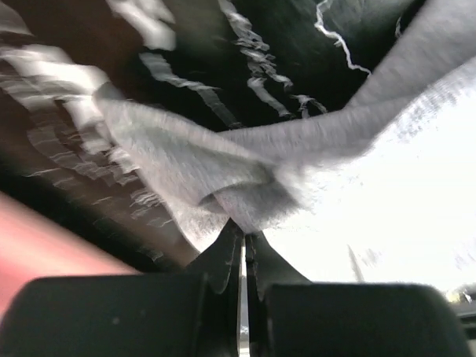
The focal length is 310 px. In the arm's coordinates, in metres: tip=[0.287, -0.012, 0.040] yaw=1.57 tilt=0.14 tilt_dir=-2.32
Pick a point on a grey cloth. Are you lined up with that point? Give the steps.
Grey cloth: at (409, 150)
Where the gripper would land: (252, 181)
Offset right in the picture ≈ 0.056 m
Offset up in the picture ≈ 0.056 m
Picture right, in the arm's axes = (cos(yaw), sin(yaw)) = (cos(1.57), sin(1.57)) = (0.001, 1.000)
Picture up, in the arm's axes = (-sin(yaw), cos(yaw)) = (-1.000, 0.001)
Move = offset right · picture right + offset up · picture up = 0.056 · (0.001, 1.000) + 0.056 · (-1.000, 0.001) = (-0.056, 0.056) m
Goal = tip + move = (0.287, -0.012) + (-0.056, 0.056) = (0.231, 0.044) m
Length of the move = √((-0.056)² + 0.056²) = 0.079 m
Lined up (within 0.02 m)? 0.079 ≥ 0.02, so no
